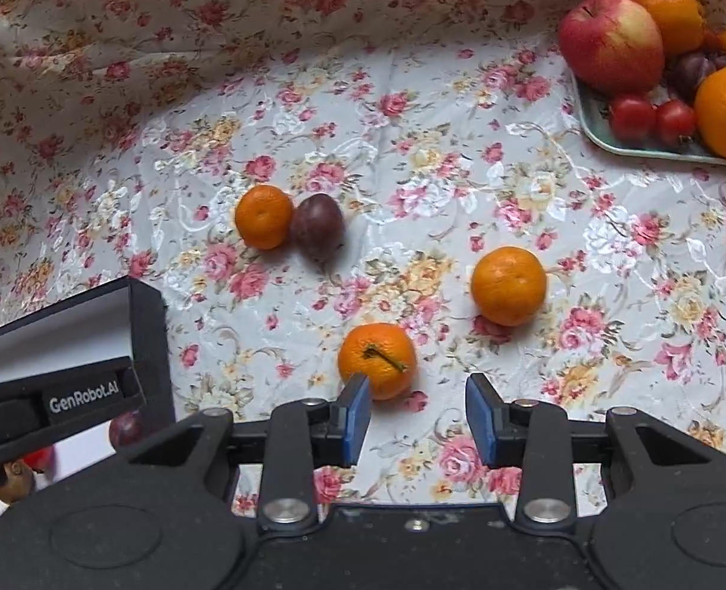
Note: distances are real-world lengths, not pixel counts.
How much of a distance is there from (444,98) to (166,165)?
0.761 feet

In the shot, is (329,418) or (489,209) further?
(489,209)

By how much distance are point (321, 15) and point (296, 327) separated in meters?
0.243

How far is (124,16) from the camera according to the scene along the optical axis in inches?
11.43

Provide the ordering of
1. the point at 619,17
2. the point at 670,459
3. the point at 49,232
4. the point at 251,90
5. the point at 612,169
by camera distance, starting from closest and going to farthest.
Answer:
1. the point at 670,459
2. the point at 619,17
3. the point at 612,169
4. the point at 251,90
5. the point at 49,232

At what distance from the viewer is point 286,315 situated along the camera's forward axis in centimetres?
27.3

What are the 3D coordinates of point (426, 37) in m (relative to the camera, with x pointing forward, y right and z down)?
(0.312, 0.046, -0.207)

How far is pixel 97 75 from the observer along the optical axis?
314mm

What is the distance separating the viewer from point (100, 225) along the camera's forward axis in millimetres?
342

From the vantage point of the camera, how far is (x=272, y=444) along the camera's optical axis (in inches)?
3.06

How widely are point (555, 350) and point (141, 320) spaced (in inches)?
9.91

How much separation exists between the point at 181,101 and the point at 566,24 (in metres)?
0.331

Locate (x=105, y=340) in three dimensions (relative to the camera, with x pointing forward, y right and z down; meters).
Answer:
(0.297, -0.197, 0.036)

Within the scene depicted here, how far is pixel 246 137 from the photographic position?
12.77 inches

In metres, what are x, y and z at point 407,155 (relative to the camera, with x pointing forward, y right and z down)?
(0.285, 0.028, -0.093)

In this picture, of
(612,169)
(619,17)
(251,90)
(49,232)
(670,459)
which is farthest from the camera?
(49,232)

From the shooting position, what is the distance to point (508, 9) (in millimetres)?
283

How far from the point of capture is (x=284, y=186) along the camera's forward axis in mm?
301

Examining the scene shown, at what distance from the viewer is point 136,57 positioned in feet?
1.052

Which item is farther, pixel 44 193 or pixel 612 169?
pixel 44 193

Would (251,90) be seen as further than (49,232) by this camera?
No

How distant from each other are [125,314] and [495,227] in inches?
10.48

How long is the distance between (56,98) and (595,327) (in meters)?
0.490
